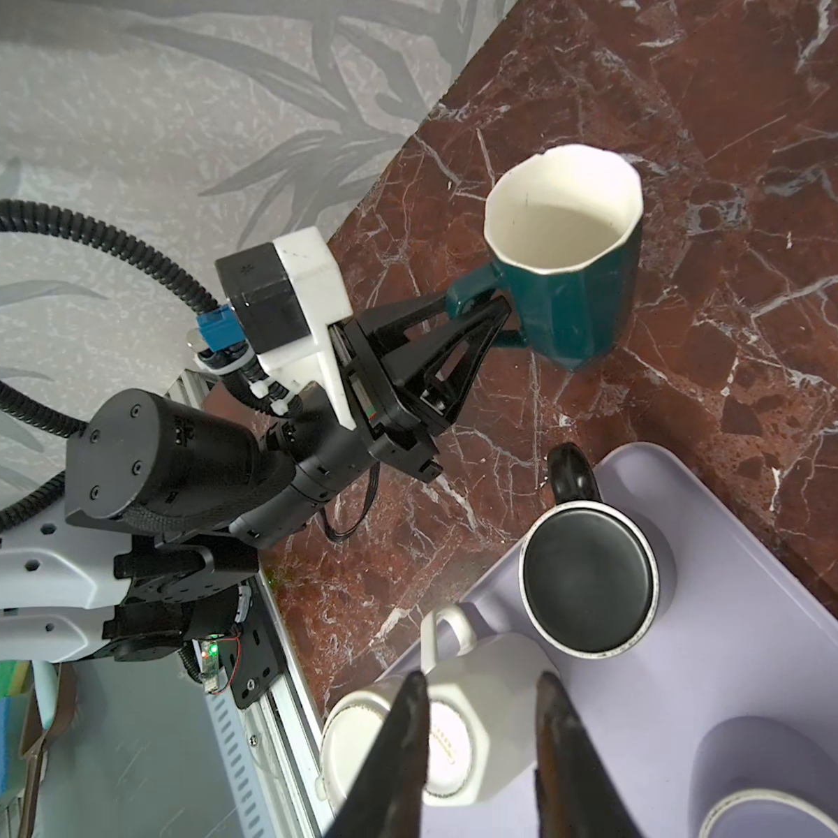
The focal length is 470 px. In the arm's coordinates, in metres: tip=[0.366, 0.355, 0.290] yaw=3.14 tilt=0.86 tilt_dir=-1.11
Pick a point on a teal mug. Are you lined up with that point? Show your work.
Teal mug: pixel (564, 204)
Going straight down, the gripper lands at: (635, 617)
Offset right in the picture ~ -0.013 m
Offset up in the picture ~ 0.209 m
Picture right, in the arm's axes = (cos(yaw), sin(yaw)) = (cos(3.14), sin(3.14)) = (-1.000, 0.002)
Picture up, in the arm's axes = (-sin(yaw), cos(yaw)) = (-0.002, -1.000)
Move = offset right * picture right + offset up * picture up = -0.013 * (-1.000, 0.002) + 0.209 * (-0.002, -1.000) = (0.013, -0.209) m
Target = tip + move = (0.366, 0.355) + (0.013, -0.209) = (0.379, 0.146) m
Distance to move = sqrt(0.013**2 + (-0.209)**2) = 0.209 m
Lined up (within 0.02 m)? 0.209 >= 0.02, so no
